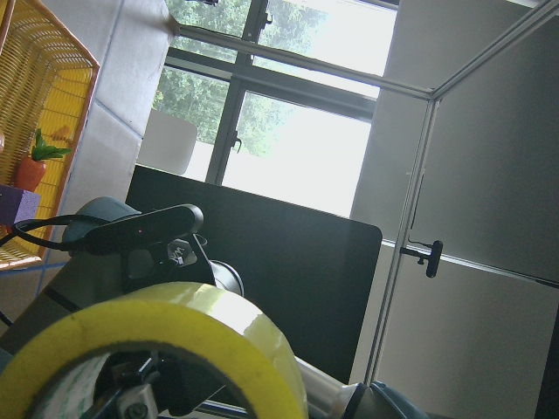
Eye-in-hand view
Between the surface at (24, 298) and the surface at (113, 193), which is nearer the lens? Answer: The surface at (24, 298)
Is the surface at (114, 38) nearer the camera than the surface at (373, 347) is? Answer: Yes
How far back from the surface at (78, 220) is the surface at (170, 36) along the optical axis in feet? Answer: 3.1 feet
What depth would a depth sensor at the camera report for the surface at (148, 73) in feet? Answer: 4.1 feet
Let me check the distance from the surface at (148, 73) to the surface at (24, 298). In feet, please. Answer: 2.4 feet
